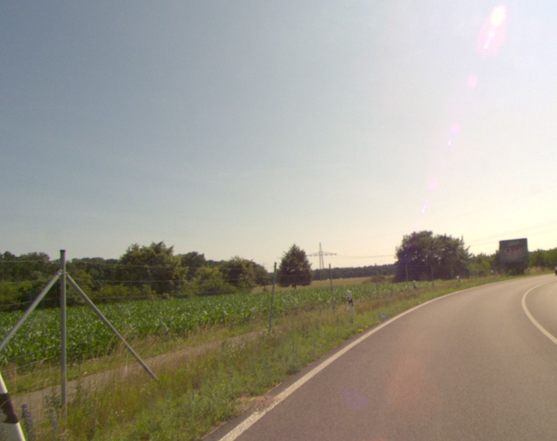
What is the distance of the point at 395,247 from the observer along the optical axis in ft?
234

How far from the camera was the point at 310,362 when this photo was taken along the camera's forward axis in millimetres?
7511

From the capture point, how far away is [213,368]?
7.16 metres

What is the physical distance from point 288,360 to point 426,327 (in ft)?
16.8

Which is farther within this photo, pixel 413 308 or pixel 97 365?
pixel 413 308

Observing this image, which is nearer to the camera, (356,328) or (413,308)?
(356,328)

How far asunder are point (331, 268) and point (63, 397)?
10069mm

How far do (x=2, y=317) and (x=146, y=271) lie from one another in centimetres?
2867

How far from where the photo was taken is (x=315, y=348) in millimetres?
9223

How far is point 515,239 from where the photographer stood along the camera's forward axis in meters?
45.7

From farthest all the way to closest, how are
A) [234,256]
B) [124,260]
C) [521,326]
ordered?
[124,260]
[234,256]
[521,326]

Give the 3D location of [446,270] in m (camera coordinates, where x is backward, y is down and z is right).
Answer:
(-71.78, 8.32, 29.36)

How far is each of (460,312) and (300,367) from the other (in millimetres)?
9395

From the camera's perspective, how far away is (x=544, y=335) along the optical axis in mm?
9045

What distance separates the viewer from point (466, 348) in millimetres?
8267

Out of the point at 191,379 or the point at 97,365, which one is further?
the point at 97,365

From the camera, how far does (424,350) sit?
8401 millimetres

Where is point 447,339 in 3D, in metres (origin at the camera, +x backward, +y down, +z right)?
(-9.51, 2.77, 3.97)

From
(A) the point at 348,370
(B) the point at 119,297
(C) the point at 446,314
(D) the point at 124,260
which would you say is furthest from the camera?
(D) the point at 124,260

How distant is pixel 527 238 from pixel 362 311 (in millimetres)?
38131

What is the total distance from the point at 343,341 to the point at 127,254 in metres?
61.2

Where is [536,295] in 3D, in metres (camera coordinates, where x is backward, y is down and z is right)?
(-20.51, 3.80, 13.71)

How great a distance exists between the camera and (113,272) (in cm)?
6776
